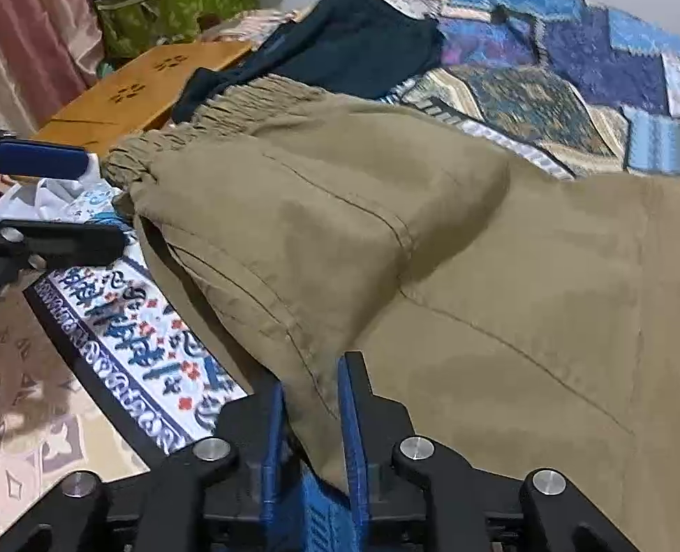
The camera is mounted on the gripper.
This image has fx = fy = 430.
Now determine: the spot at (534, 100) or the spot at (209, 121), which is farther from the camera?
spot at (534, 100)
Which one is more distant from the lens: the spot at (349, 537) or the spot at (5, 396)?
spot at (5, 396)
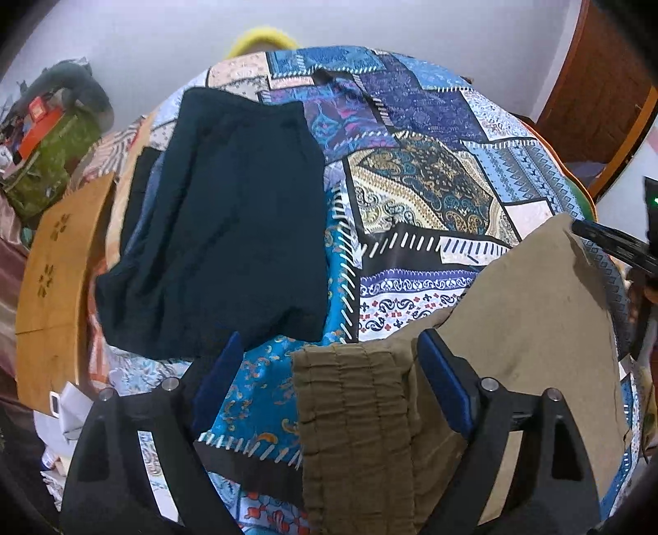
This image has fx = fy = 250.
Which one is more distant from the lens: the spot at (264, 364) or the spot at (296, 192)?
spot at (296, 192)
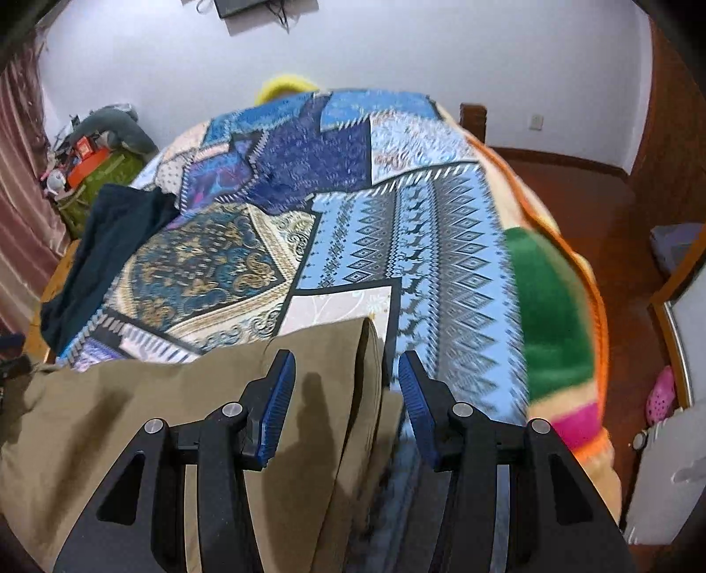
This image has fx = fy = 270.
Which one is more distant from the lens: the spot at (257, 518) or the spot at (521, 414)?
spot at (521, 414)
